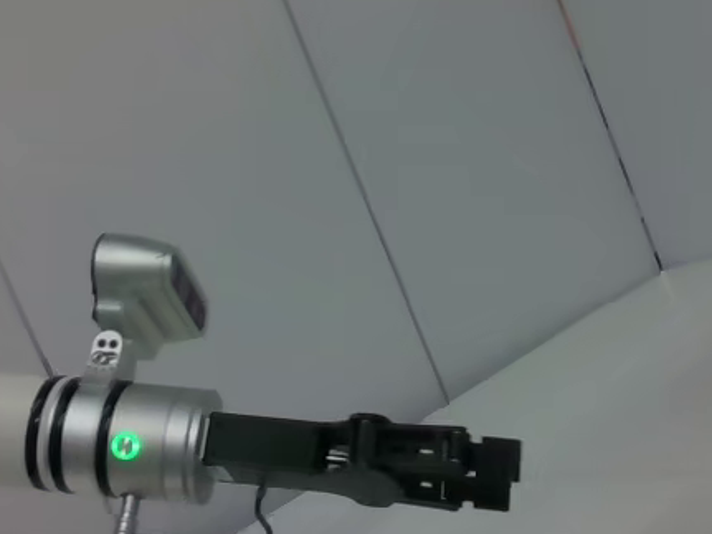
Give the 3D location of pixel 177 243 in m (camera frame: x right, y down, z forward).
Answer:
(-0.183, -0.024, 1.024)

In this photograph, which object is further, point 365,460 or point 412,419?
point 412,419

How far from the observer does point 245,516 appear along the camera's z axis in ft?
3.320

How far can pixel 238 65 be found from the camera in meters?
1.092

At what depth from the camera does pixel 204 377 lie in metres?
1.015

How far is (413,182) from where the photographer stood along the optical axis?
1.185 metres

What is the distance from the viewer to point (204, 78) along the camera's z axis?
3.506ft

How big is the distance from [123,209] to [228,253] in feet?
0.391

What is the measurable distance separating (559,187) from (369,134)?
0.937 ft

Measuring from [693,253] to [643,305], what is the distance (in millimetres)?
152

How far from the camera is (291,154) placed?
1107 mm

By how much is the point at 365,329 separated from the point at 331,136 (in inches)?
8.77

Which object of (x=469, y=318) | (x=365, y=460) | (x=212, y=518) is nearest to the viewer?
(x=365, y=460)

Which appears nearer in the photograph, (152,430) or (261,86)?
(152,430)

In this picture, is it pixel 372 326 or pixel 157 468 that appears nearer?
pixel 157 468

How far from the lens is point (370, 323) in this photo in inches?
44.29

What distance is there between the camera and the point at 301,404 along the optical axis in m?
1.067

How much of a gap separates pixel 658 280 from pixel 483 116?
1.060 feet

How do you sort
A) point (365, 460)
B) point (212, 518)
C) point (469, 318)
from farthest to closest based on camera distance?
point (469, 318), point (212, 518), point (365, 460)

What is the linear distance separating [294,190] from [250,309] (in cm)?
14.5

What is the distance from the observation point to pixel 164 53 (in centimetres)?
105.0

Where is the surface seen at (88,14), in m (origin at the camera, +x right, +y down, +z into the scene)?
(-0.269, -0.254, 1.014)

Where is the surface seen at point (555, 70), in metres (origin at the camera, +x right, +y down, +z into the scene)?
(0.263, -0.259, 1.325)
